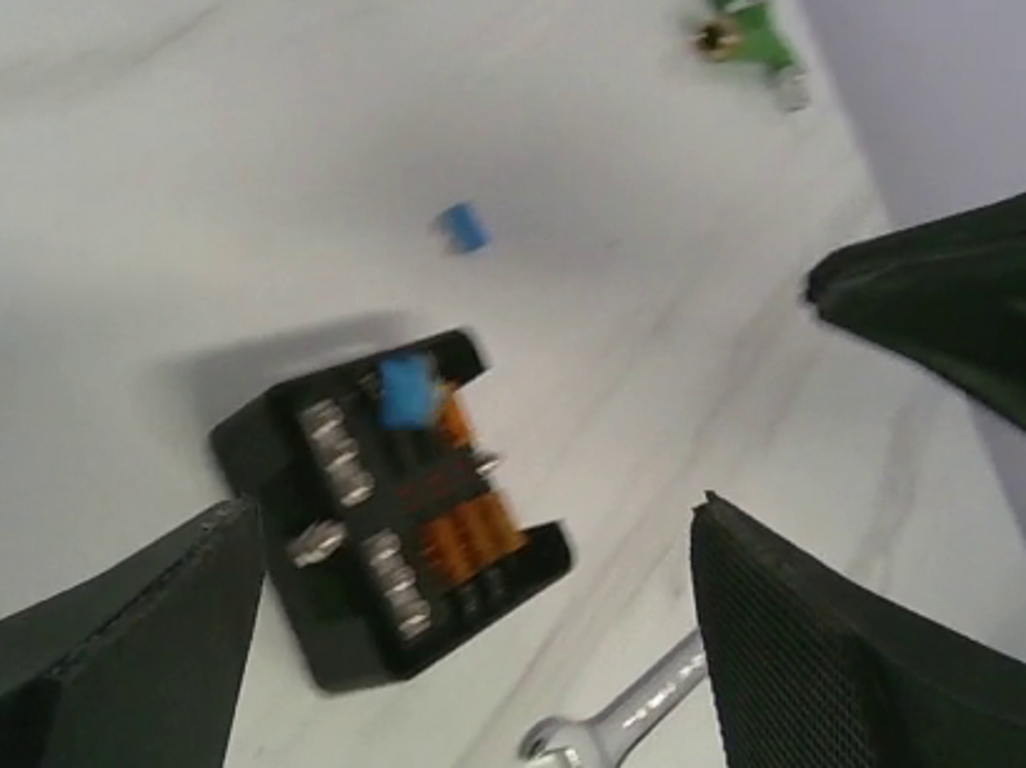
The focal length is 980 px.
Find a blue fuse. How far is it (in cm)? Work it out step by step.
Position in the image: (411, 396)
Edges: (407, 356), (411, 425)
Apparent size = √((411 − 407)² + (425 − 356)²) = 69 px
Real size ≈ 2.1 cm
Depth = focal length × real size / apparent size = 980 × 2.1 / 69 = 29.8 cm
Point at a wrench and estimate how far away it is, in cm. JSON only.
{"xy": [589, 746], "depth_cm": 32.6}
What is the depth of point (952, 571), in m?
0.580
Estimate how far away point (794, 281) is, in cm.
57.3
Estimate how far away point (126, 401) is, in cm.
26.3
